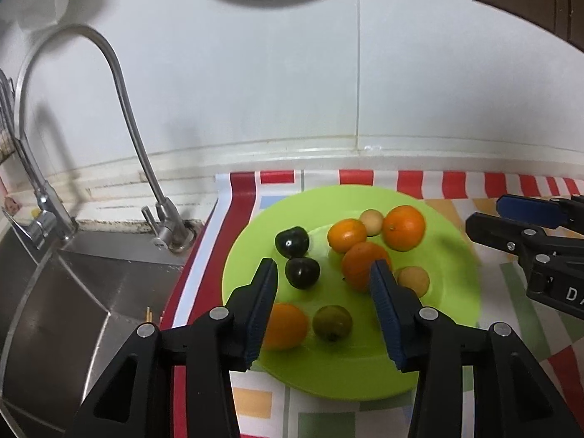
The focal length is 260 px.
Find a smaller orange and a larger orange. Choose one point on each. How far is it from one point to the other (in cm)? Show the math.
Smaller orange: at (348, 232), depth ≈ 22.1 cm
Larger orange: at (404, 226), depth ≈ 21.9 cm
Offset across the image ≈ 5.0 cm
Depth offset = 22.1 - 21.9 = 0.2 cm
Total distance = √(offset across the image² + depth offset²) = √(5.0² + 0.2²) = 5.0 cm
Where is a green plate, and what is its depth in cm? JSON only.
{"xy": [350, 369], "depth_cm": 14.1}
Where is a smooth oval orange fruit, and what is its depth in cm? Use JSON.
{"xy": [288, 322], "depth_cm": 14.8}
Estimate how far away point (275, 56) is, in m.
0.239
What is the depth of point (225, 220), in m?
0.282
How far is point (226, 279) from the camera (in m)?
0.194
